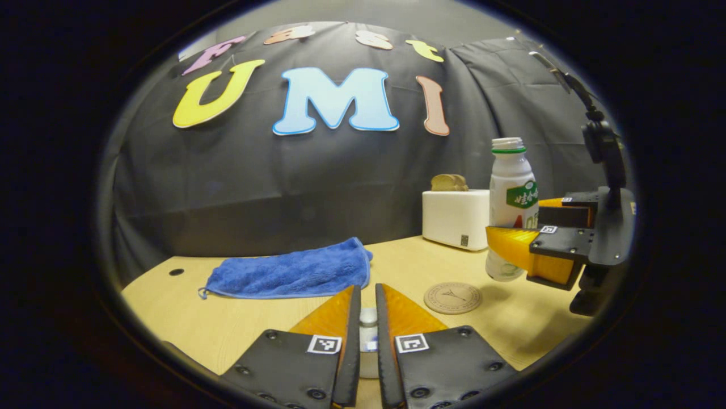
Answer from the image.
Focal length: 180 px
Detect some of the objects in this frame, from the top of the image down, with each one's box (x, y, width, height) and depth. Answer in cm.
blue letter M: [273, 68, 126, 67], 48.2 cm
white toaster: [422, 190, 67, 61], 40.6 cm
blue towel: [199, 237, 174, 62], 31.9 cm
round wooden coaster: [424, 282, 57, 33], 21.5 cm

